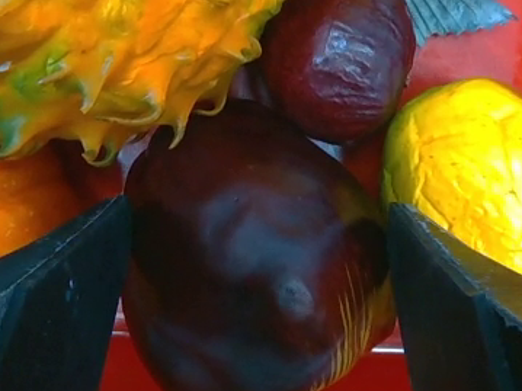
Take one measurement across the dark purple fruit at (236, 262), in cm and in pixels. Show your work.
Actual size ≈ 6.6 cm
Endpoints: (129, 328), (360, 187)
Size in pixels = √((360 − 129)² + (328 − 187)²) = 271 px
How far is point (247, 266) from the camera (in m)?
0.119
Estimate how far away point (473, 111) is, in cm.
15.2
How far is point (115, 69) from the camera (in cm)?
10.9
